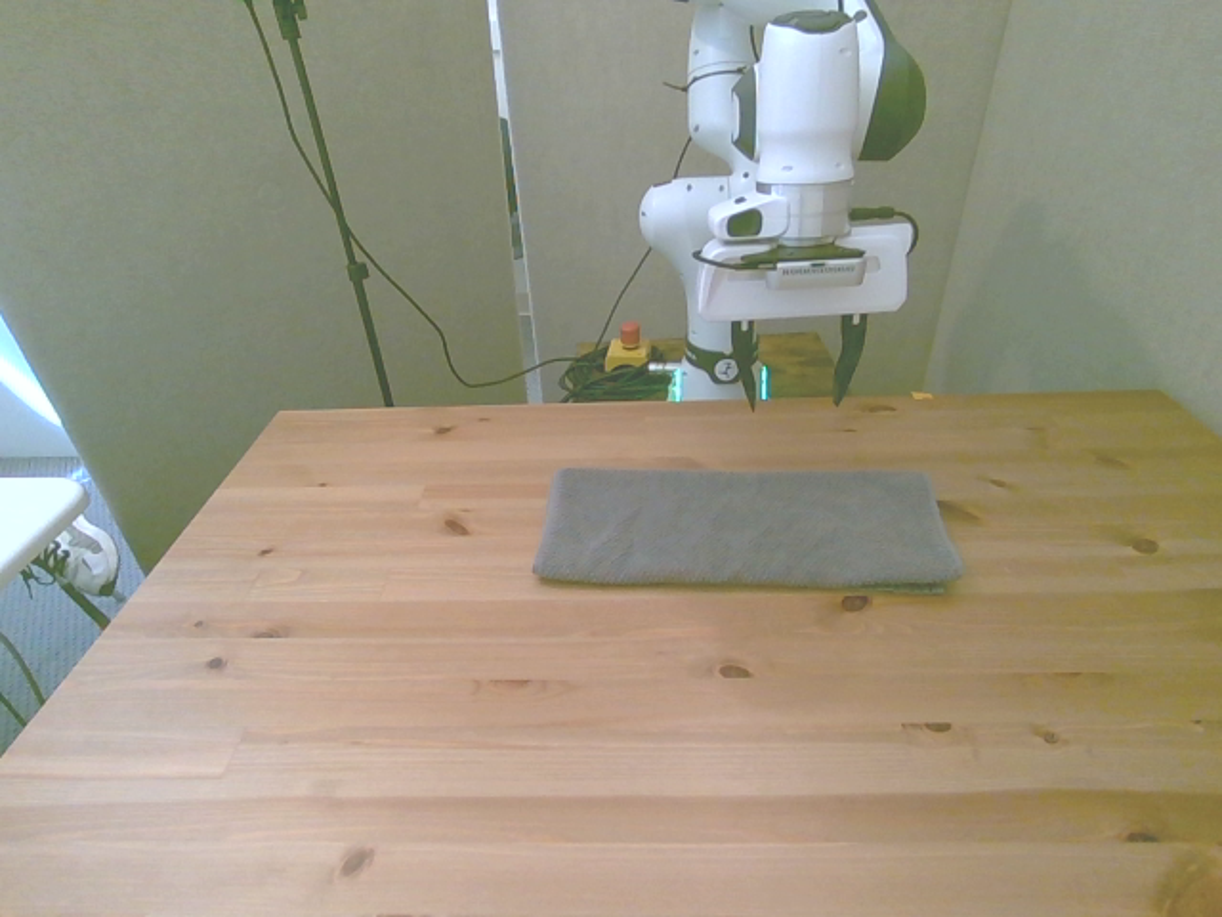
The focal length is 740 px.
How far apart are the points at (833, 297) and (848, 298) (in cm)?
1.5
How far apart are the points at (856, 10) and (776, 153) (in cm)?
23.1
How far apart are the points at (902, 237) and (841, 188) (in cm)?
8.4
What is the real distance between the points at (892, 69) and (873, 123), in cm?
4.8
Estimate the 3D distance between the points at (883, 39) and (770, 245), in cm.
24.6
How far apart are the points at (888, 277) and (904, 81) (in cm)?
17.6
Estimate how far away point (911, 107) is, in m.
0.685
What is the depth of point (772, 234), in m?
0.662
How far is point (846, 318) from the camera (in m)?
0.722
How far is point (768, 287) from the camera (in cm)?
70.3
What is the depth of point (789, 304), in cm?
71.0
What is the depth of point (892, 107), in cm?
68.2
